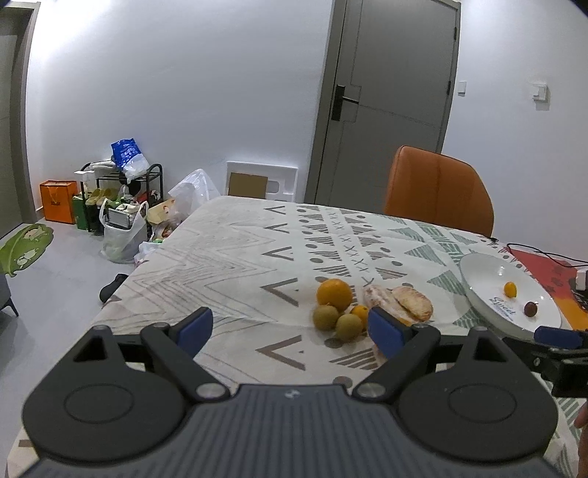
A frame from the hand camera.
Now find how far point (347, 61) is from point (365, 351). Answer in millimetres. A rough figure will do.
1724
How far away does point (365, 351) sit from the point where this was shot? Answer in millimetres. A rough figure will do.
251
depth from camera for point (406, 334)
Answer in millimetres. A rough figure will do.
101
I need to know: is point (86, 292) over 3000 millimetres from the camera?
no
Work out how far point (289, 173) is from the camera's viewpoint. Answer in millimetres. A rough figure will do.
1731
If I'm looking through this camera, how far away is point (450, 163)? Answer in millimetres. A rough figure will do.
839
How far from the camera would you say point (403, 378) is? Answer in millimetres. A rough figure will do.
65
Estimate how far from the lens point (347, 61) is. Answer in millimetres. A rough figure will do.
1400
